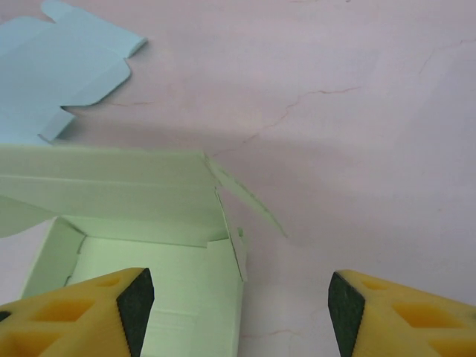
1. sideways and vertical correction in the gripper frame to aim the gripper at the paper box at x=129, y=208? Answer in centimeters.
Go 7.0 cm left and 2.8 cm down.
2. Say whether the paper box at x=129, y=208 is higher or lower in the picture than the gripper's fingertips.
In the picture, the paper box at x=129, y=208 appears higher than the gripper's fingertips.
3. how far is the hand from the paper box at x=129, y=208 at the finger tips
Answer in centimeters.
It's 11.5 cm.
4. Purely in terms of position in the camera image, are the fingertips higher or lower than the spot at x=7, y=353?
In the camera image, the fingertips appear higher than the spot at x=7, y=353.
